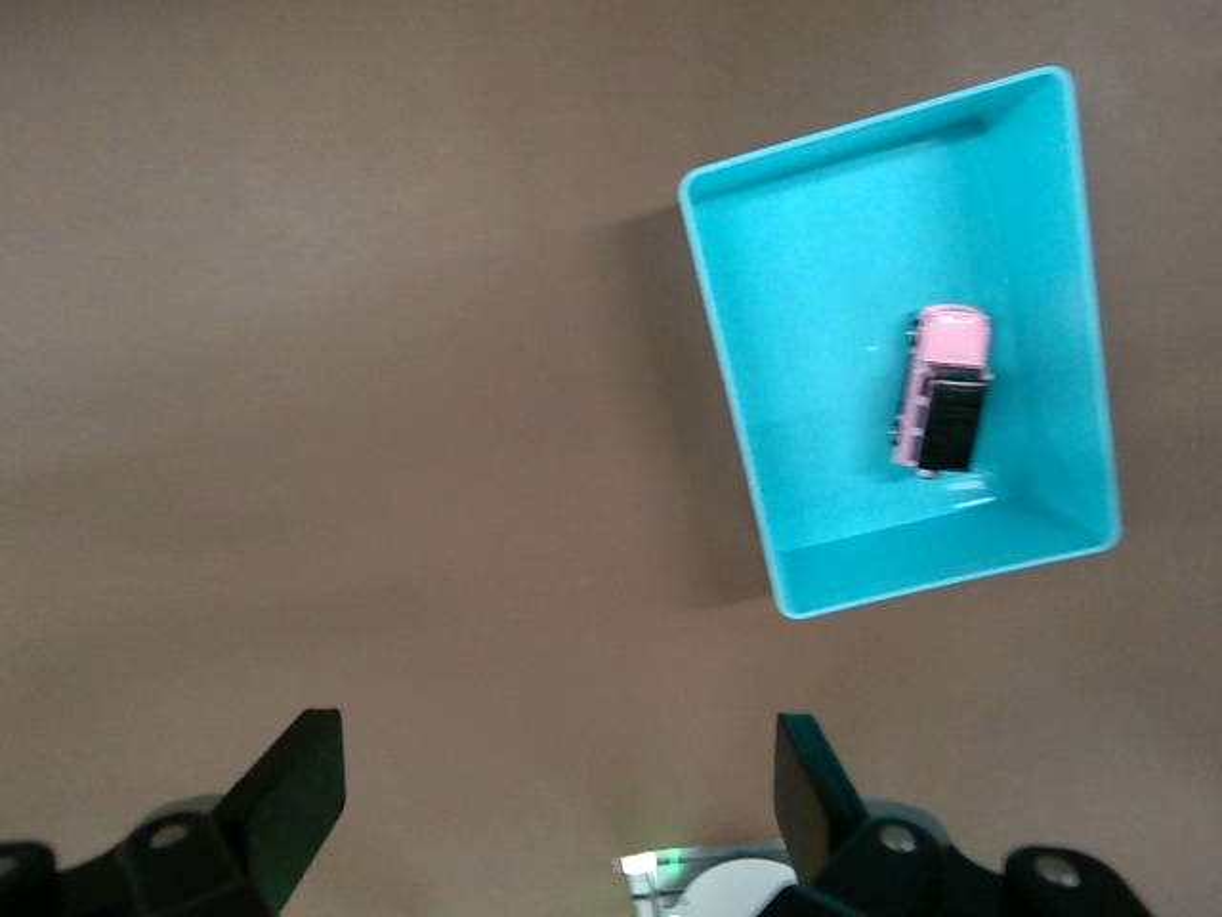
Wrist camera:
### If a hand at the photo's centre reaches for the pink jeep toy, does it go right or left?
Right.

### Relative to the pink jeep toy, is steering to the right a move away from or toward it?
Toward.

